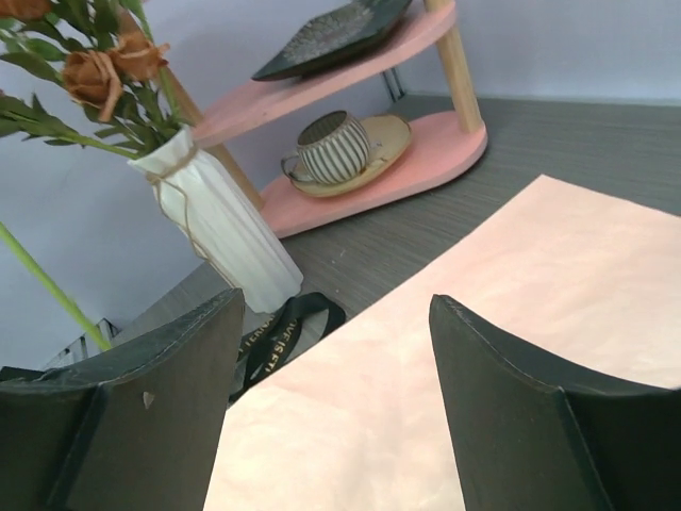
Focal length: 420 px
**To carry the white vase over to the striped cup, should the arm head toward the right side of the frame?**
yes

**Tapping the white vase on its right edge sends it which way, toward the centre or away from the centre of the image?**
away from the centre

